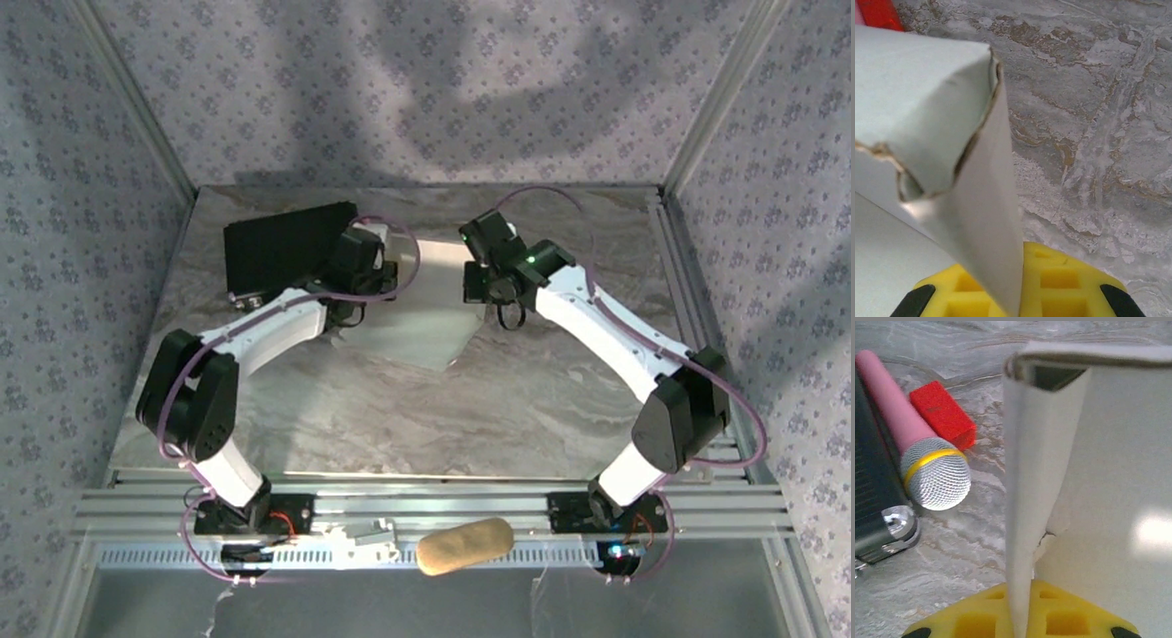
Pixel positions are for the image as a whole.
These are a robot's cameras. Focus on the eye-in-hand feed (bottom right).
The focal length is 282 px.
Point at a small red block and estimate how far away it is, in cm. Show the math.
Location: (943, 415)
Edges: (920, 387), (971, 446)
Span in pixels = sqrt((971 - 920)^2 + (446 - 387)^2) = 78 px
Physical span ≈ 6.7 cm
Depth = focal length * physical span / span in pixels = 282 * 6.7 / 78 = 24.2 cm
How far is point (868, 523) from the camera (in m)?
0.162
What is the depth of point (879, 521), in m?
0.164
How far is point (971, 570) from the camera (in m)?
0.223
